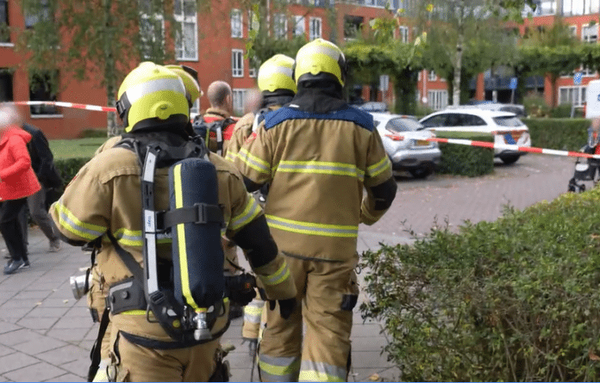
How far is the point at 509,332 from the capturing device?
10.9 ft

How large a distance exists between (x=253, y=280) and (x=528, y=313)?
4.10 ft

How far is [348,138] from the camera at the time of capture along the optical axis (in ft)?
12.1

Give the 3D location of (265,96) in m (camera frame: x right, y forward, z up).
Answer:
(-0.23, 4.84, 0.62)

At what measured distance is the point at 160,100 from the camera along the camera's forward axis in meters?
2.68

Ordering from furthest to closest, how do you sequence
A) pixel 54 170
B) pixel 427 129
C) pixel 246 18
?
pixel 246 18 → pixel 427 129 → pixel 54 170

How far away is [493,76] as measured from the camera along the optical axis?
51.8 m

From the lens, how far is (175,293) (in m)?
2.49

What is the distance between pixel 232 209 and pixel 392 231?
769 centimetres

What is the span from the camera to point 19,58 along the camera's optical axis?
3203cm

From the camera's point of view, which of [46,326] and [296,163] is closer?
[296,163]

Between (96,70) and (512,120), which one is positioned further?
(96,70)

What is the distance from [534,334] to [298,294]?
1.13 metres

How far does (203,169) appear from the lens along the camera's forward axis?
248 cm

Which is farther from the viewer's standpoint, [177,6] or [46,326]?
[177,6]

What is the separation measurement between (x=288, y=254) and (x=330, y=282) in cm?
25

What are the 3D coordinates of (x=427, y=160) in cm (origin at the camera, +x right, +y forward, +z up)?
(294, 1700, 72)

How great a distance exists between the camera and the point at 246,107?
5586mm

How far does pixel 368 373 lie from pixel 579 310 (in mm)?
1782

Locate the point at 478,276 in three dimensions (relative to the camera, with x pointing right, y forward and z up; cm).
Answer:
(90, 368, -43)

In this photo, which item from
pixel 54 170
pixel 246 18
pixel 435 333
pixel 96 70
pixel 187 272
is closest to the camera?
pixel 187 272

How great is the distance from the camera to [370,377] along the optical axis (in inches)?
179

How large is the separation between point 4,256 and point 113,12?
609 inches
